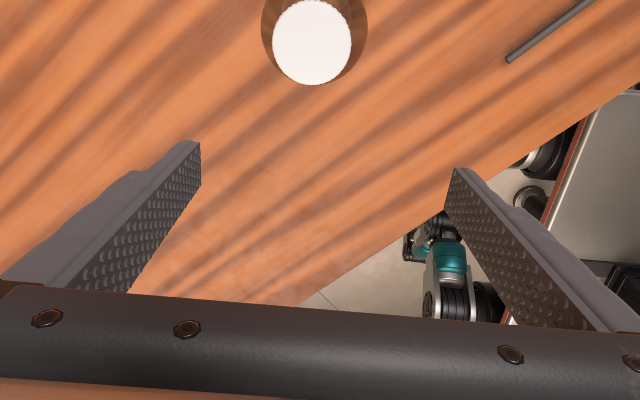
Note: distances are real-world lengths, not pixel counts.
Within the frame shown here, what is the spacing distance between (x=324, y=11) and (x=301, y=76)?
2.8 cm

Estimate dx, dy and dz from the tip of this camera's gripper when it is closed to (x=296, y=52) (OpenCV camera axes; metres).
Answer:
(-0.013, -0.050, -0.038)

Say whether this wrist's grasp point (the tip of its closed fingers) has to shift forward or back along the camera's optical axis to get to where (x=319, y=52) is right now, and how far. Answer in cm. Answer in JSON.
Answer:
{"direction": "back", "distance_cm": 3.8}

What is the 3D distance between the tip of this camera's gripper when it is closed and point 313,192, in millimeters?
248

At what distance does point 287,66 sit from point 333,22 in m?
0.026

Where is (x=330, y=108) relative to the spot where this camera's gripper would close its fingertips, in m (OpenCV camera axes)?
(0.008, -0.082, 0.204)

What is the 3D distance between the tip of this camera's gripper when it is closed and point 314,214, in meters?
0.263

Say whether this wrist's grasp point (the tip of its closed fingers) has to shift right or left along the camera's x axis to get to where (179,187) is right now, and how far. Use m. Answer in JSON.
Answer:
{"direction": "left", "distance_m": 0.063}

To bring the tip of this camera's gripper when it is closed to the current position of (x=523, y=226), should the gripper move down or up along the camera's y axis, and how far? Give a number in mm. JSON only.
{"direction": "down", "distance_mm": 22}

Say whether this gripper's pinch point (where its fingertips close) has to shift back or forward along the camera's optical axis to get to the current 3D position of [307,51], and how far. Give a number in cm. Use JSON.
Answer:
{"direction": "back", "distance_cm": 3.8}

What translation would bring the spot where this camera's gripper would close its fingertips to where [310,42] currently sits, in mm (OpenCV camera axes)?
(-7, -54, -39)

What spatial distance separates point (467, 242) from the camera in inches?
7.10

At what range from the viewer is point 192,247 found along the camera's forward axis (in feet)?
1.606

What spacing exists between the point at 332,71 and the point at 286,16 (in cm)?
2.9

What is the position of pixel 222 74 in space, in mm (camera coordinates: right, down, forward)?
(-97, -125, 397)

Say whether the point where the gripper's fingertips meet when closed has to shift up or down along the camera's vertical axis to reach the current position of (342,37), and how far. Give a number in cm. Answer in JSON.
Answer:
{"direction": "up", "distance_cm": 5.6}

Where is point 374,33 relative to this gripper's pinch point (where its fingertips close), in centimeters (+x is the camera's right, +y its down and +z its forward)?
(4.9, -14.6, 17.2)

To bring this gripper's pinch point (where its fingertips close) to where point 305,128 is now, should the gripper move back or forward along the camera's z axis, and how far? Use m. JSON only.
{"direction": "forward", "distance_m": 0.214}

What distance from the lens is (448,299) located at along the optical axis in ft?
2.445

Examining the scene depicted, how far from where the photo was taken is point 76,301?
7.4 centimetres
